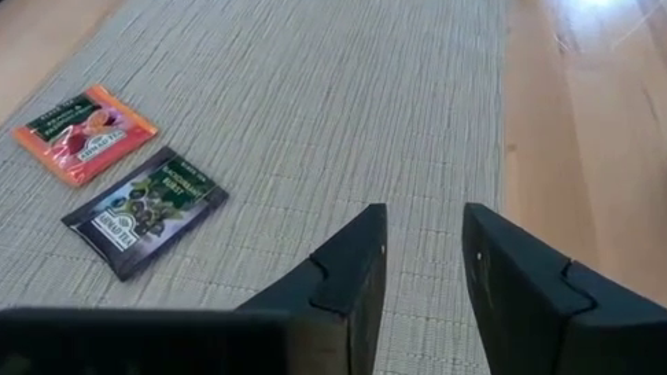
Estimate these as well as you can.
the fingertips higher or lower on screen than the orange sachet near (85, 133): lower
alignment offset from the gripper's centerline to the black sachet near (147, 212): left 164 mm, down 81 mm
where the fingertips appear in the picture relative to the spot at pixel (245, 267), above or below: above
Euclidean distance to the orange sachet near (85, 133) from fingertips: 314 mm
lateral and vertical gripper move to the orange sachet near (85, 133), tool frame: left 229 mm, down 44 mm
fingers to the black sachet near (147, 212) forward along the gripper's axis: 159 mm
